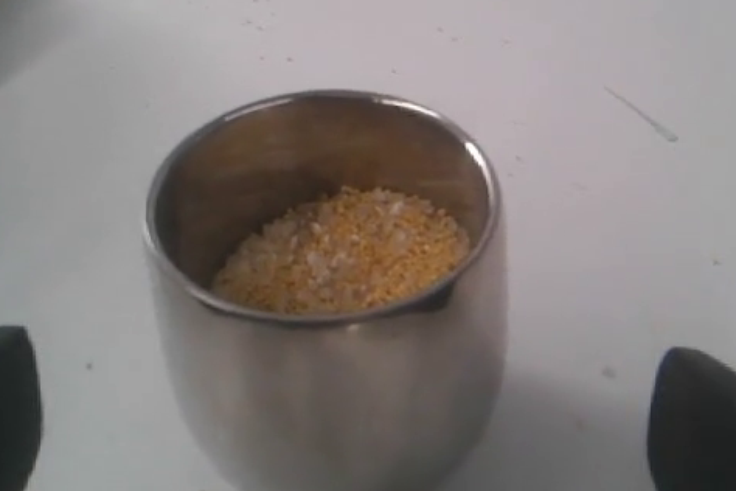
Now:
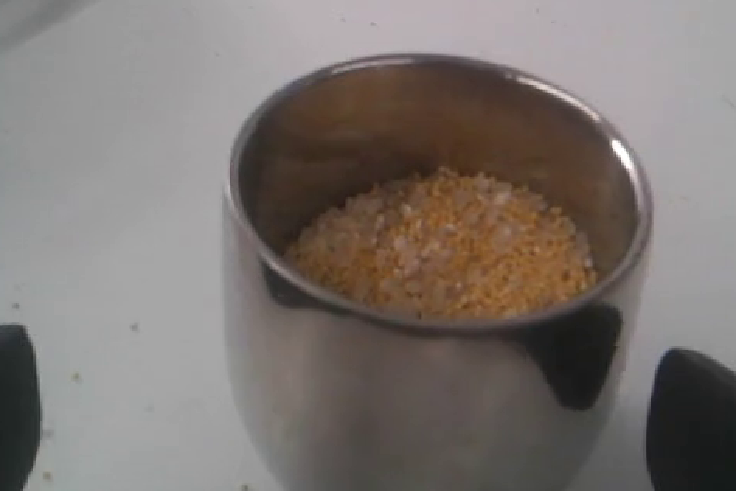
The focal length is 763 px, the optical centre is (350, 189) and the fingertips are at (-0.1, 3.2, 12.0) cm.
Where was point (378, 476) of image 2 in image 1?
[309, 457]
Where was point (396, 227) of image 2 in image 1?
[308, 244]
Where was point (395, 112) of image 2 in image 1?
[287, 145]
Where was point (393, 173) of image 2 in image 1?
[304, 197]
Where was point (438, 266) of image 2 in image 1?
[346, 273]
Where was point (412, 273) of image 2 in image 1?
[324, 282]
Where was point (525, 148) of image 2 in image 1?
[408, 161]
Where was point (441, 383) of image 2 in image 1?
[345, 366]
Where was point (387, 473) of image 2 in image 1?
[317, 453]
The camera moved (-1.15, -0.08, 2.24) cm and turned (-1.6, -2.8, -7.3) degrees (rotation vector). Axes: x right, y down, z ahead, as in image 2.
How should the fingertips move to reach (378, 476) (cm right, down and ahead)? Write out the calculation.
Same point in image 1: (309, 457)
Lens distortion: small
Corrected for the turn = (309, 457) rotated by (1.6, 2.8, 7.3) degrees = (314, 428)
Shift in x = 314 − 378 = -64 px
Pixels from centre = 314 − 350 = -36 px
Depth = (focal length × move right − pixels from centre × move ahead) ÷ shift = (763 × (-1.15) − (-36) × 2.24) ÷ (-64) = (-877.45 − (-80.64)) ÷ (-64) = -796.81 ÷ (-64) = 12.5 cm
Right of the camera = (x − centre x) × depth ÷ focal length = (378 − 350) × 12.5 ÷ 763 = 0.5 cm
Down from the camera = (y − centre y) × depth ÷ focal length = (476 − 189) × 12.5 ÷ 763 = 4.7 cm
Offset = (right, down, depth) − fingertips = (0.5, 4.7, 12.5) − (-0.1, 3.2, 12.0) = (0.6, 1.5, 0.5) cm
If I closed now, would that point be between the fingertips? maybe
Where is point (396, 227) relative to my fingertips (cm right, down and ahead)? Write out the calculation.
Same point in image 1: (308, 244)
Lens distortion: small
Corrected for the turn = (308, 244) rotated by (1.6, 2.8, 7.3) degrees = (340, 219)
Shift in x = 340 − 396 = -56 px
Pixels from centre = 340 − 350 = -10 px
Depth = (focal length × move right − pixels from centre × move ahead) ÷ shift = (763 × (-1.15) − (-10) × 2.24) ÷ (-56) = (-877.45 − (-22.4)) ÷ (-56) = -855.05 ÷ (-56) = 15.3 cm
Right of the camera = (x − centre x) × depth ÷ focal length = (396 − 350) × 15.3 ÷ 763 = 0.9 cm
Down from the camera = (y − centre y) × depth ÷ focal length = (227 − 189) × 15.3 ÷ 763 = 0.8 cm
Offset = (right, down, depth) − fingertips = (0.9, 0.8, 15.3) − (-0.1, 3.2, 12.0) = (1.0, -2.4, 3.3) cm
If I closed now, would that point be between the fingertips? no
